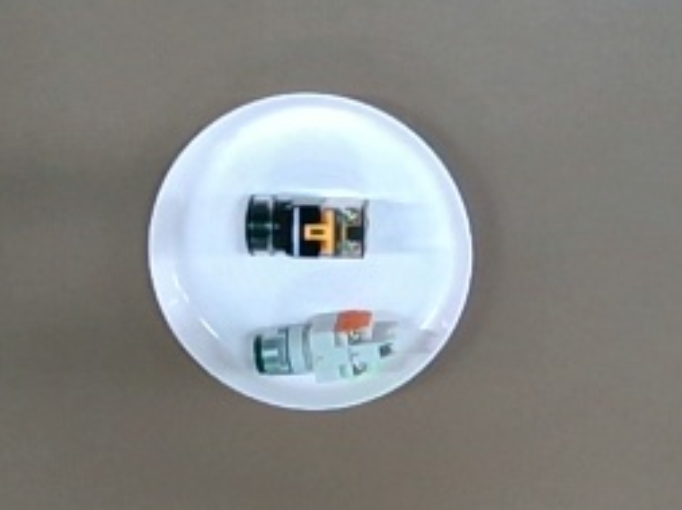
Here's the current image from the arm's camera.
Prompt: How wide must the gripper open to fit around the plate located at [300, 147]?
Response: About 18.6 centimeters, judging by the image.

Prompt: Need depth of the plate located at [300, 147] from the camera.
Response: It's roughly 59.1 centimeters from the lens.

